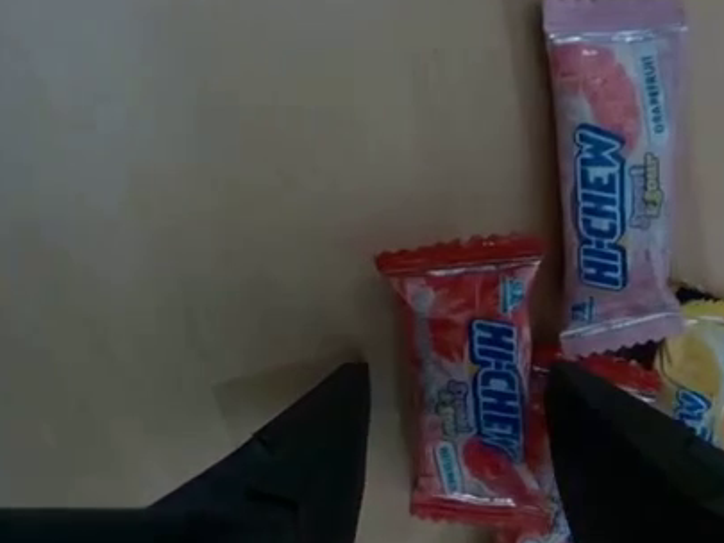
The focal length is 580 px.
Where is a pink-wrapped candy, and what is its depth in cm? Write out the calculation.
Location: (615, 36)
Edges: (562, 175), (673, 175)
Size in the image = 673 - 562 = 111 px
Real size ≈ 1.9 cm
Depth = focal length · real size / size in the image = 580 · 1.9 / 111 = 9.9 cm
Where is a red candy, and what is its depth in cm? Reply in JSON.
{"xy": [460, 281], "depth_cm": 9.7}
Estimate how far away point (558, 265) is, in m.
0.110
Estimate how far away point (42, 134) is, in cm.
8.7
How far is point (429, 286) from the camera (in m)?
0.098
